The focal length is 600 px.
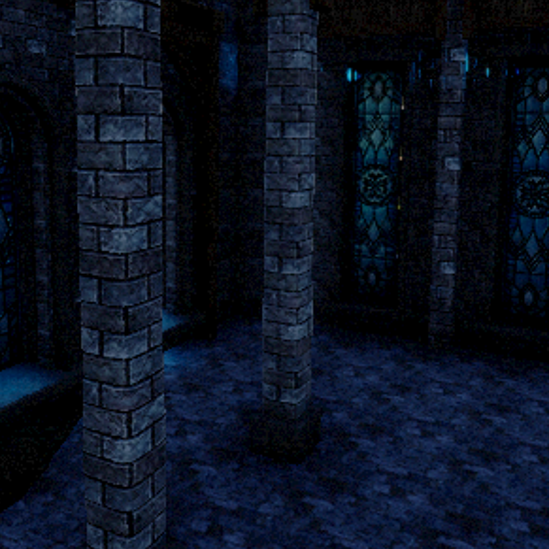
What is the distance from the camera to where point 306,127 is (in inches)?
276

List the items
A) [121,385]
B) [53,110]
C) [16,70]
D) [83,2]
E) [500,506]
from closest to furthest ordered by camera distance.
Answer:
[83,2], [121,385], [500,506], [16,70], [53,110]

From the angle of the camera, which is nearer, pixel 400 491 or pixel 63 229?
pixel 400 491

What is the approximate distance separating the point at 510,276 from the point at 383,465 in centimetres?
517

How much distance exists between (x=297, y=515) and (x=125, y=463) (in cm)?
264

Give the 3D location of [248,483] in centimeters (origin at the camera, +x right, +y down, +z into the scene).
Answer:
(-29, 238, 738)

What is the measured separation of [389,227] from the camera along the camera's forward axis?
1209 centimetres

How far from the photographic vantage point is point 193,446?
26.9 ft

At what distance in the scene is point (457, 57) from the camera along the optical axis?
10308mm

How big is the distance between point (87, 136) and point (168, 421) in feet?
17.7

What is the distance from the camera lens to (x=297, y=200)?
711 cm

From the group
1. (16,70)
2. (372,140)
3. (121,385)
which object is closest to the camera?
(121,385)

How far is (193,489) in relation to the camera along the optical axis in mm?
7280

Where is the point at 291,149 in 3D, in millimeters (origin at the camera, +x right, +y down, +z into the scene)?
(208, -1501, 6989)

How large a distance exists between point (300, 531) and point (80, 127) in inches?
182

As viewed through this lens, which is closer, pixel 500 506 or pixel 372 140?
pixel 500 506

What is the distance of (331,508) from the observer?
6.94 metres

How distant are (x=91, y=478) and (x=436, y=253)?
7.93 metres

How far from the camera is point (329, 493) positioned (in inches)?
284

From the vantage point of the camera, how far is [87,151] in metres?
4.43

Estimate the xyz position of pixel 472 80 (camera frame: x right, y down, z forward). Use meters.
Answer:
(3.61, -3.57, 10.53)

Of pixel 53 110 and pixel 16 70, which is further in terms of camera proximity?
pixel 53 110

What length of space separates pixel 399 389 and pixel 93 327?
6.33 meters
